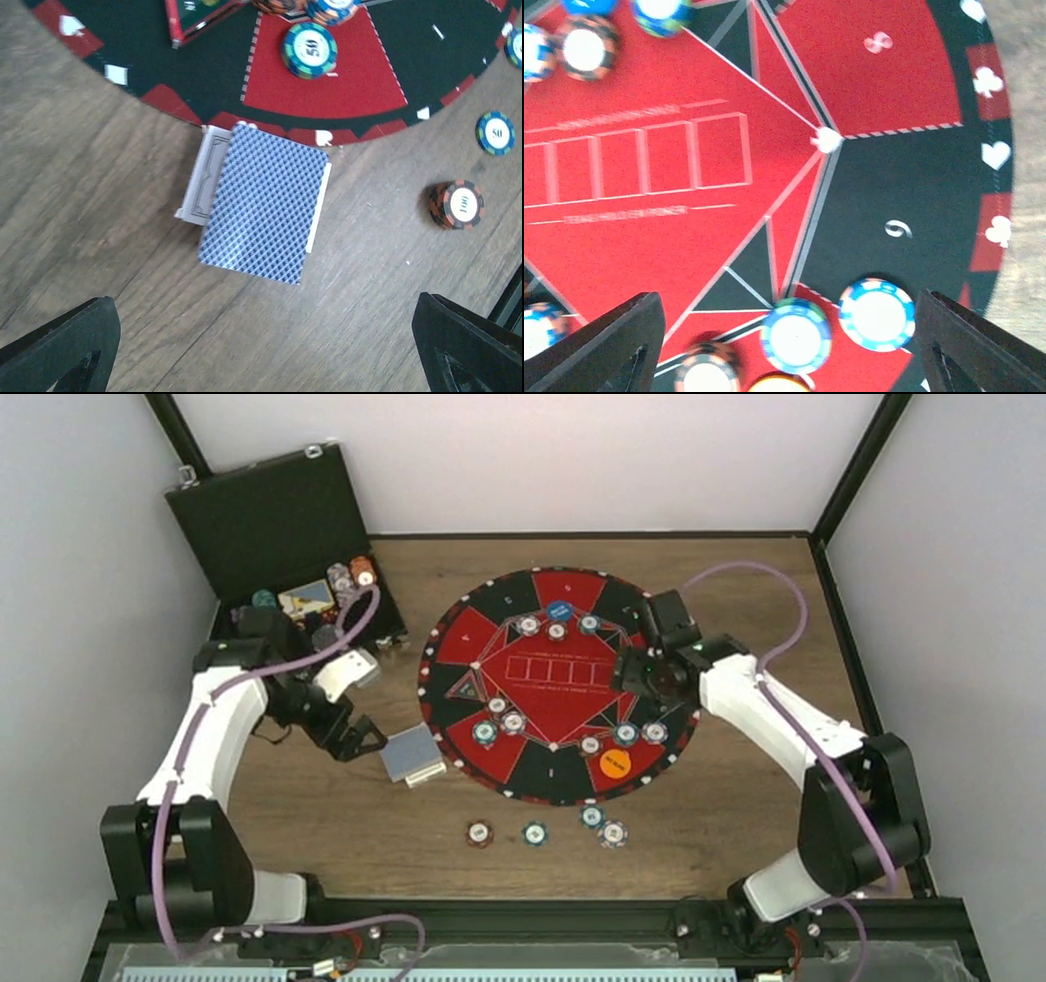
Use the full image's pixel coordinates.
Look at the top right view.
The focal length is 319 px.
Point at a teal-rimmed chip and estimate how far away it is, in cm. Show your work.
Location: (796, 334)
Edges: (787, 372), (807, 300)
Size in pixels = sqrt((807 - 787)**2 + (372 - 300)**2) = 75 px
True size ~ 4.2 cm
Depth = focal length * true size / size in pixels = 319 * 4.2 / 75 = 17.9 cm
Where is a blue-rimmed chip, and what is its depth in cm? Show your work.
Location: (876, 314)
Edges: (876, 278), (876, 351)
Size in pixels = 351 - 278 = 73 px
True size ~ 4.0 cm
Depth = focal length * true size / size in pixels = 319 * 4.0 / 73 = 17.5 cm
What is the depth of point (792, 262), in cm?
19.6
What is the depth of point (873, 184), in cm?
18.8
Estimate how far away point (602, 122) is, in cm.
22.2
